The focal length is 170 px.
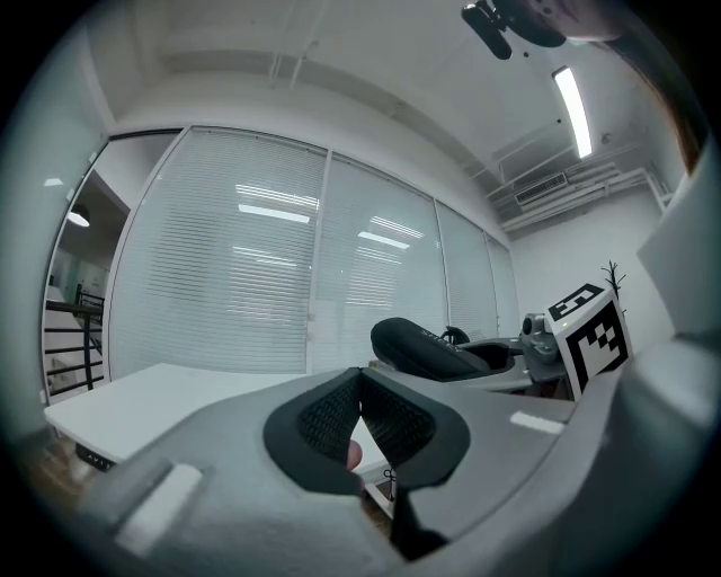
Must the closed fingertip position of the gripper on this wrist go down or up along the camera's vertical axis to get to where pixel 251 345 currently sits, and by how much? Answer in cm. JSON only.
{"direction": "down", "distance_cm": 22.2}

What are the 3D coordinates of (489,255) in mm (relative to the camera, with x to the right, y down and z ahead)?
(1752, -431, 2005)

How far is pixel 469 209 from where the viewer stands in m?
2.001

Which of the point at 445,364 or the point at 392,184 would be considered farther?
the point at 392,184

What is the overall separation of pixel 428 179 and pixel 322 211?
139.8cm

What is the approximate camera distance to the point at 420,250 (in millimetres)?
1315

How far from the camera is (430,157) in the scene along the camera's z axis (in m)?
1.842

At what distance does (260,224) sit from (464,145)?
277.2cm

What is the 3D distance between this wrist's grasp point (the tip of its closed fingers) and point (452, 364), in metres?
0.092

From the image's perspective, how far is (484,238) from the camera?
2040mm

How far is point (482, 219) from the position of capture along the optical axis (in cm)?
217.5

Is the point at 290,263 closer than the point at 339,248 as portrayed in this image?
Yes

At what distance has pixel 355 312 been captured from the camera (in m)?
0.961

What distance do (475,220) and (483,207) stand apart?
2.205 ft

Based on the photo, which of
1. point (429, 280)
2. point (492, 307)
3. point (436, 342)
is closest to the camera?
point (436, 342)

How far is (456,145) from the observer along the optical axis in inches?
77.51

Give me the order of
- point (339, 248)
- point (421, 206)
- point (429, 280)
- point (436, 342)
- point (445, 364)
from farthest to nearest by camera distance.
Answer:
point (421, 206) → point (429, 280) → point (339, 248) → point (436, 342) → point (445, 364)

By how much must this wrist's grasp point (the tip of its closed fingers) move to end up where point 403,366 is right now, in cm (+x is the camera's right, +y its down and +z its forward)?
(3.6, 3.2, 5.8)

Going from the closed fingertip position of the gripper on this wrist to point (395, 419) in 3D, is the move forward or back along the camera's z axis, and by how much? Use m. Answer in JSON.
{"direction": "back", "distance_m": 0.041}

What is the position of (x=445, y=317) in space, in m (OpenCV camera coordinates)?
(0.690, 0.255, 1.314)

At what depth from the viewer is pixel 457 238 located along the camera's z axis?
5.414 feet

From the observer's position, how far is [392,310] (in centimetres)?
108.0

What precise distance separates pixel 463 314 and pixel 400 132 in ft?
7.357

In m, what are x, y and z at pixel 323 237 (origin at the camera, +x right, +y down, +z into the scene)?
(-0.223, -0.289, 0.959)

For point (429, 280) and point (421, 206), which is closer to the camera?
point (429, 280)

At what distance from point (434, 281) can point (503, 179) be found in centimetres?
255.8

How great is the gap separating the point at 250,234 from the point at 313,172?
0.615m
